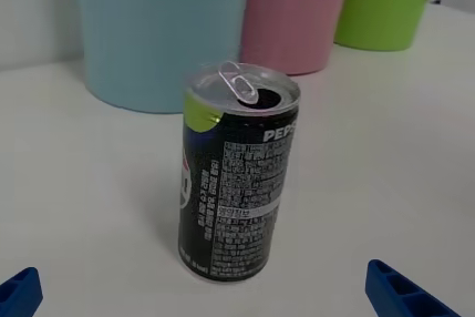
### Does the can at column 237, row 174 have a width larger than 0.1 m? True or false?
false

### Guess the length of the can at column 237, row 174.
approximately 0.112 m

